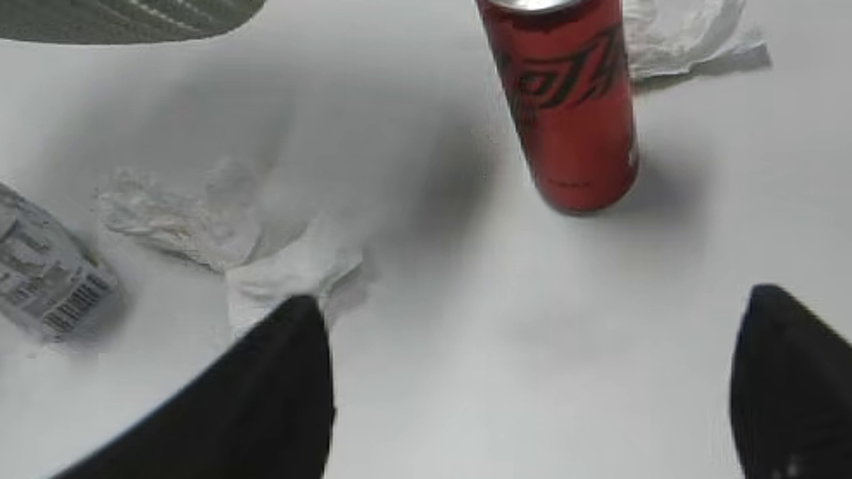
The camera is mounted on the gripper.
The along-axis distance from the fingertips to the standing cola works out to 0.211 metres.
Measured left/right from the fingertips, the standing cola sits 0.013 metres to the right.
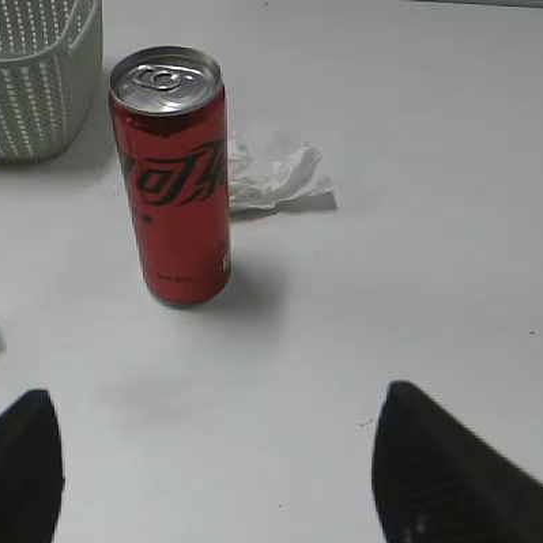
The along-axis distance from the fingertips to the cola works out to 0.219 metres.
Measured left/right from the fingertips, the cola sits 0.019 metres to the left.
